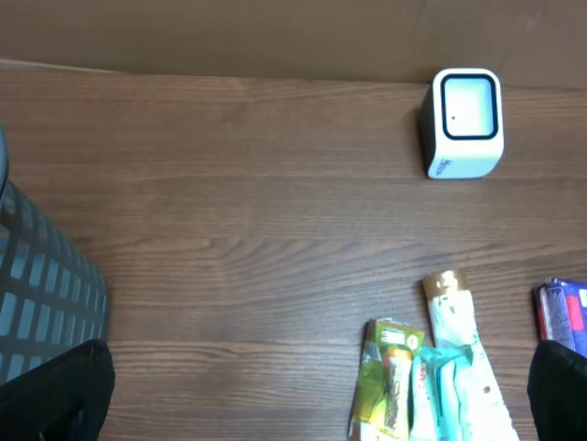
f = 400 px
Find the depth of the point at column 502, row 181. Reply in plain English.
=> Maybe 53.3cm.
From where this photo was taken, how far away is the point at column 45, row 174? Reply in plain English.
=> I'd say 53.3cm.
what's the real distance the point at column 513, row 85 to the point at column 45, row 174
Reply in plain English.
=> 68.3cm or so.
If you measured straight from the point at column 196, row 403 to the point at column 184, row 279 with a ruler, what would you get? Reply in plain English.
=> Roughly 13.8cm.
